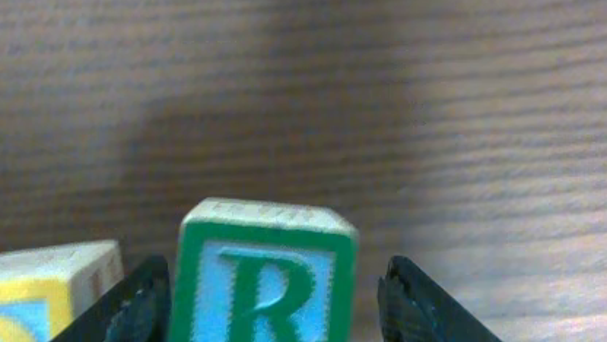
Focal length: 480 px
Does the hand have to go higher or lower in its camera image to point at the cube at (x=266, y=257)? Up, in the image.
